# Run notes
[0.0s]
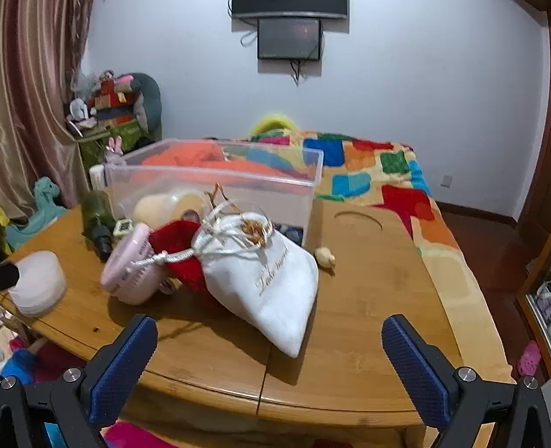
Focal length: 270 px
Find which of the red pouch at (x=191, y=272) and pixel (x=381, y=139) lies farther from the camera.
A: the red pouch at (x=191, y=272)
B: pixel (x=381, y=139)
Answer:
B
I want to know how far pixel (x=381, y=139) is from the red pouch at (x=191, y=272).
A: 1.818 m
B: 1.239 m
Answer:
A
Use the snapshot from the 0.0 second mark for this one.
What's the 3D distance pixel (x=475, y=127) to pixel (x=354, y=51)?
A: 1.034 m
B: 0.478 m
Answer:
A
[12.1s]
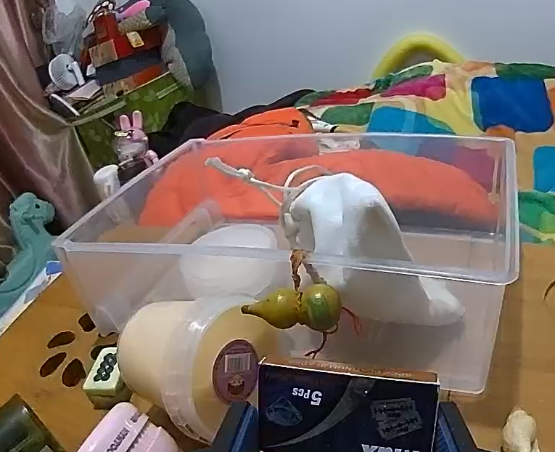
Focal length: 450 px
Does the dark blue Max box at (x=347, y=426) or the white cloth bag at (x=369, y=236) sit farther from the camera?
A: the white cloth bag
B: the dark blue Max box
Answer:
A
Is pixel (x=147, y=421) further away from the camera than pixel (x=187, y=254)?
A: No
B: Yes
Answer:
A
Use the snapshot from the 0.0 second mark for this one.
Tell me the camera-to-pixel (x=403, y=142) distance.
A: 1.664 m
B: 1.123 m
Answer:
A
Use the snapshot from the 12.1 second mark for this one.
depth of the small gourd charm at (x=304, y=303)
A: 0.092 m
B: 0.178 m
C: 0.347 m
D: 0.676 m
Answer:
B
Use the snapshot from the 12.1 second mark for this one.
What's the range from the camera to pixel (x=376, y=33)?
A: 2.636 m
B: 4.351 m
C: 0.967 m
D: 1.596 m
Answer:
D
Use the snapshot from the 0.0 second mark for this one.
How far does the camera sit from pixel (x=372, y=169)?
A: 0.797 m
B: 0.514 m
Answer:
A
